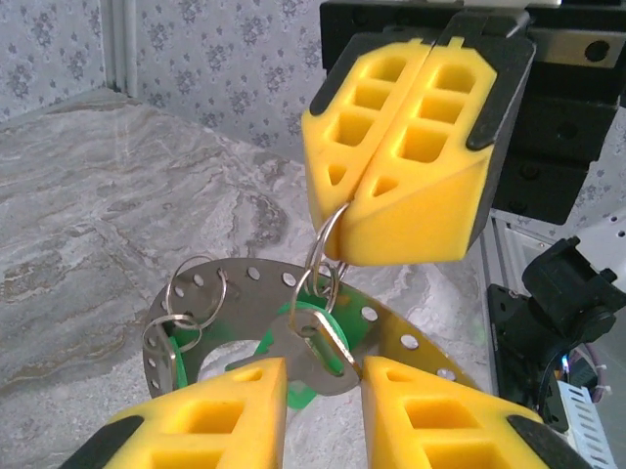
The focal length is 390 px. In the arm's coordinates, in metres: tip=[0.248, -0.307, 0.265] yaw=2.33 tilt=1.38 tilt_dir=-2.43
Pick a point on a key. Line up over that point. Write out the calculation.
Key: pixel (307, 366)
Spot straight below the gripper: below the picture
Offset right in the picture ~ -0.002 m
Offset up in the picture ~ 0.011 m
Picture right, in the arm's axes = (cos(yaw), sin(yaw)) = (cos(2.33), sin(2.33)) = (-0.688, 0.725)
Picture up, in the arm's axes = (-sin(yaw), cos(yaw)) = (-0.725, -0.688)
Move = offset right * picture right + offset up * picture up = -0.002 * (-0.688, 0.725) + 0.011 * (-0.725, -0.688) = (-0.007, -0.009) m
New position = tip + move = (0.248, -0.307) + (-0.007, -0.009) = (0.241, -0.316) m
Length of the move = sqrt((-0.007)**2 + (-0.009)**2) = 0.011 m
Lined up to begin with (within 0.02 m)? 0.011 < 0.02, so yes
